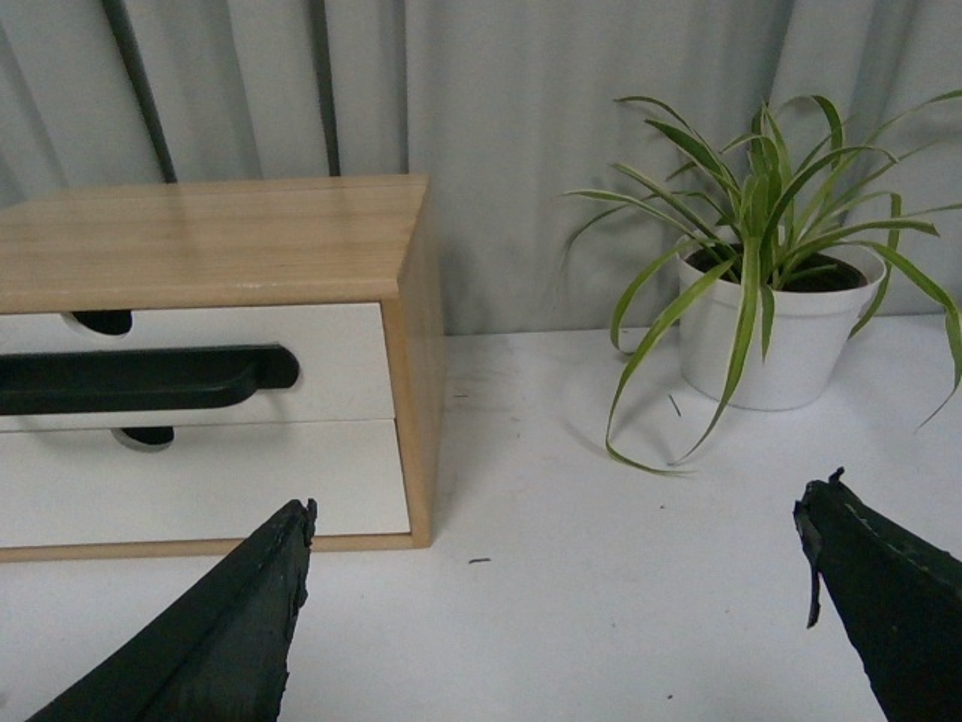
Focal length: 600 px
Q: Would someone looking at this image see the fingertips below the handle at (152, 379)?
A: yes
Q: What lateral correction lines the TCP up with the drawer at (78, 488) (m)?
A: 0.281 metres to the left
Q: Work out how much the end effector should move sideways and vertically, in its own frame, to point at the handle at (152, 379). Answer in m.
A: 0.190 metres to the left, 0.099 metres down
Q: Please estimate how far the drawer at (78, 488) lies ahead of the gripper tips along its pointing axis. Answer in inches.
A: 9.0 inches
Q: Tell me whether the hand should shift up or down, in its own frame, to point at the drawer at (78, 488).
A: down
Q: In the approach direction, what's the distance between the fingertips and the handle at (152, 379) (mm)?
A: 203 millimetres
